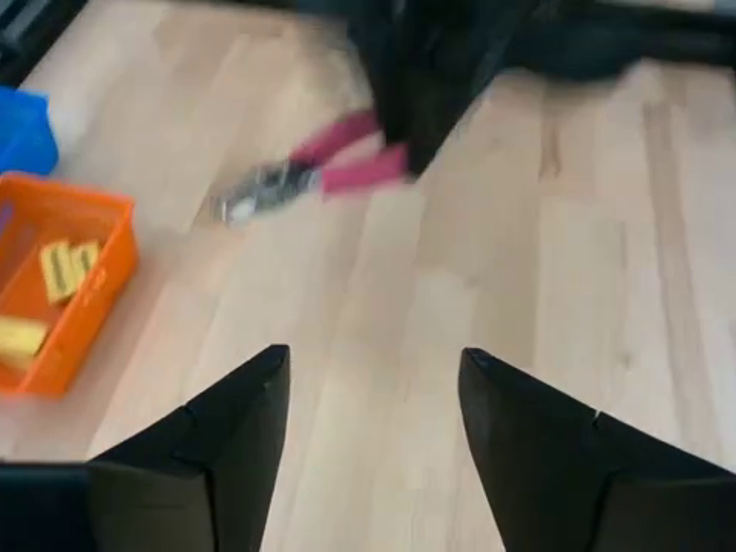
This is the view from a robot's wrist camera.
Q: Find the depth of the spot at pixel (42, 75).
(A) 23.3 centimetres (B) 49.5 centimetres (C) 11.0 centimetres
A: (B)
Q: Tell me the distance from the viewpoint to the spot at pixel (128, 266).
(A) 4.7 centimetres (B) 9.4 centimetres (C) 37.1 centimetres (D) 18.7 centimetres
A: (C)
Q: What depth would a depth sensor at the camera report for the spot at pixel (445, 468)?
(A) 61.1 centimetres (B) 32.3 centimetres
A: (B)
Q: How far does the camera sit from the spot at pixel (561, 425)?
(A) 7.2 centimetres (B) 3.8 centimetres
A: (A)
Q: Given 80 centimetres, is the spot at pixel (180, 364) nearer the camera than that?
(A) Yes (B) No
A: (A)
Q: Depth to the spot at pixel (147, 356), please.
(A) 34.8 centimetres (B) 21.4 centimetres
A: (A)
